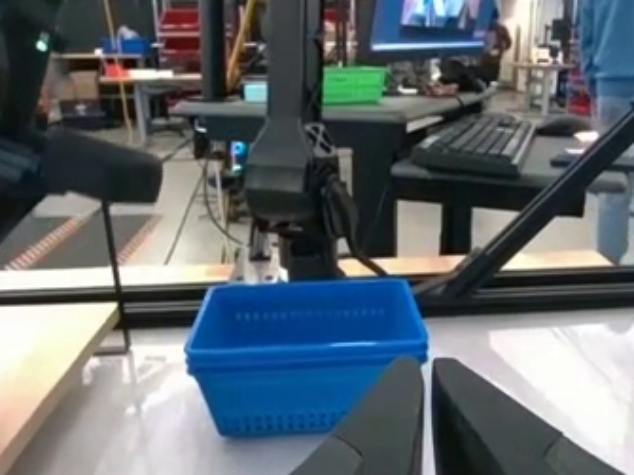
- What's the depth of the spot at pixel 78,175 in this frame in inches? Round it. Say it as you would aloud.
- eleven inches
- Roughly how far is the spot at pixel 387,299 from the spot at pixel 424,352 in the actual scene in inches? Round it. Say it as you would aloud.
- four inches
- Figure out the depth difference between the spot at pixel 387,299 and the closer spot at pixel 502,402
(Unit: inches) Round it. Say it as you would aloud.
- fifteen inches
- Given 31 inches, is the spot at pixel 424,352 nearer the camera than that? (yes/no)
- yes
